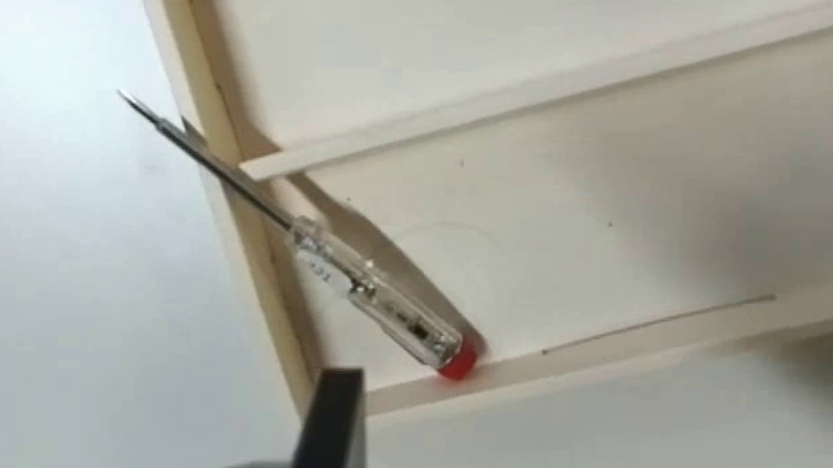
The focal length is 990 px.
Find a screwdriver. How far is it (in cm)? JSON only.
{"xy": [329, 257], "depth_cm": 31.1}
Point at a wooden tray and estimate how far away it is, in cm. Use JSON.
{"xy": [705, 73], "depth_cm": 31.5}
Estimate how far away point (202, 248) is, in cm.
33.6
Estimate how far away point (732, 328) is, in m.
0.33
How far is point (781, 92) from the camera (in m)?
0.32
